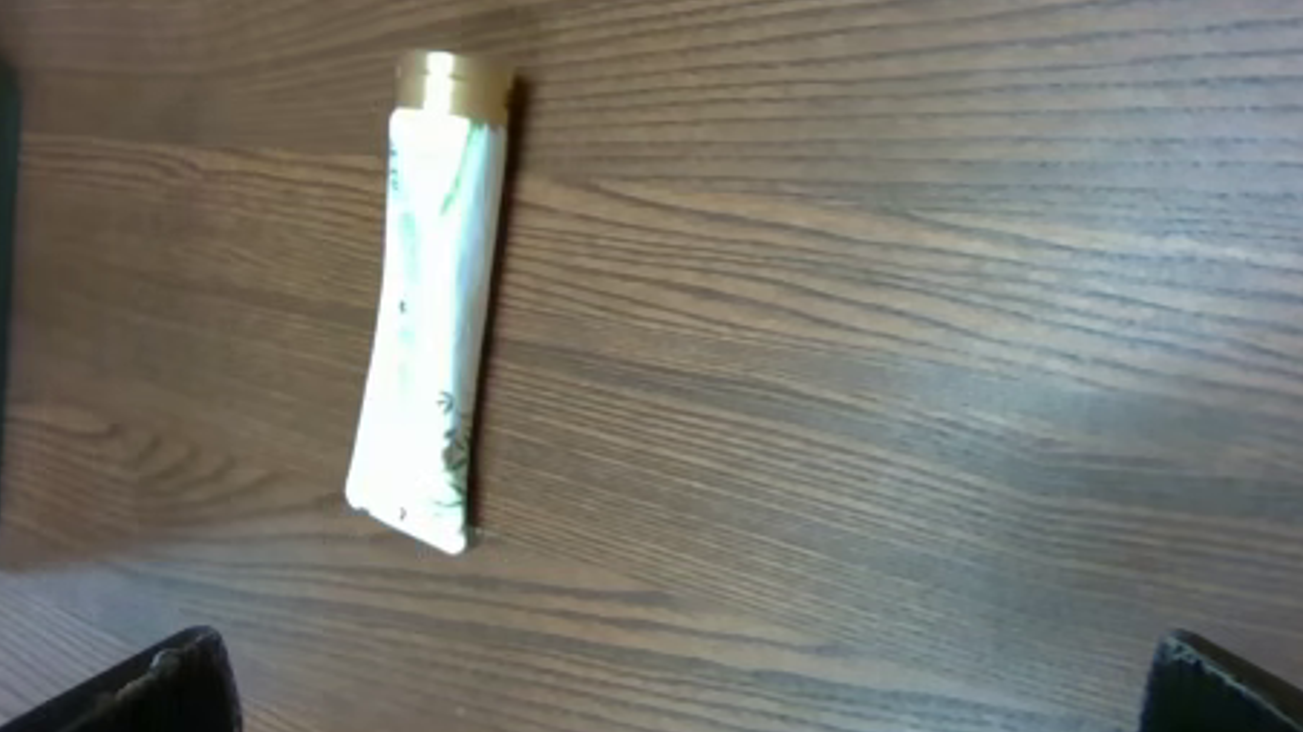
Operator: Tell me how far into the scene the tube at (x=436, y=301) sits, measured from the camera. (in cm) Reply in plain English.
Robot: Measured from the camera, the tube at (x=436, y=301) is 39.3 cm away.
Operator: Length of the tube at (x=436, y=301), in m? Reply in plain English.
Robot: The span of the tube at (x=436, y=301) along its longest direction is 0.214 m.
